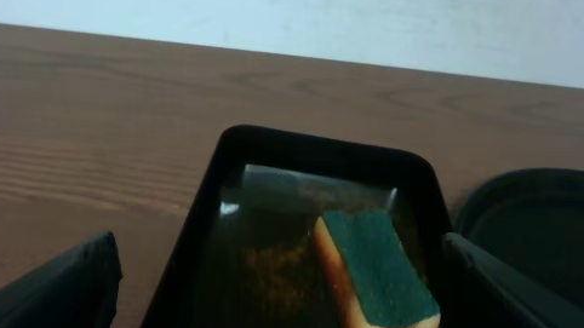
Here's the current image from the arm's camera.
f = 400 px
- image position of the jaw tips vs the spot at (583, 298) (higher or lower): higher
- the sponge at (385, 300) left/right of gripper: right
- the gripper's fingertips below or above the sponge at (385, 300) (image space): above
